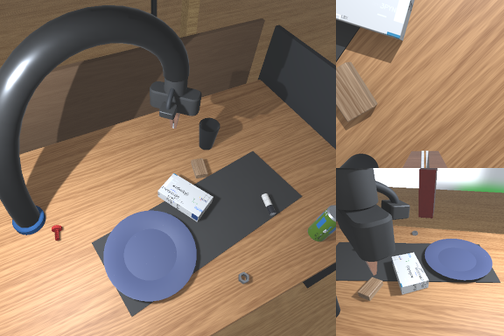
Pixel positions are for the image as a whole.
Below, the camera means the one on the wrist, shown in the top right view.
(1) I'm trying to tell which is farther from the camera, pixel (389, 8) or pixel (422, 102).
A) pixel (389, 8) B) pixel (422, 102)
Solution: B
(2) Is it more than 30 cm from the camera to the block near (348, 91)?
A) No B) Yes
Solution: A
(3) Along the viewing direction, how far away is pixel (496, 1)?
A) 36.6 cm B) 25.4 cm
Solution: B
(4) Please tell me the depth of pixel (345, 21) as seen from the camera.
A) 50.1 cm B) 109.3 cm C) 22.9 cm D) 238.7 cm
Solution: C
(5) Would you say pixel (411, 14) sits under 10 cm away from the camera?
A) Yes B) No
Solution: B
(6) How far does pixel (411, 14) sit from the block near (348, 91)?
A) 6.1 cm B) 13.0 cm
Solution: B
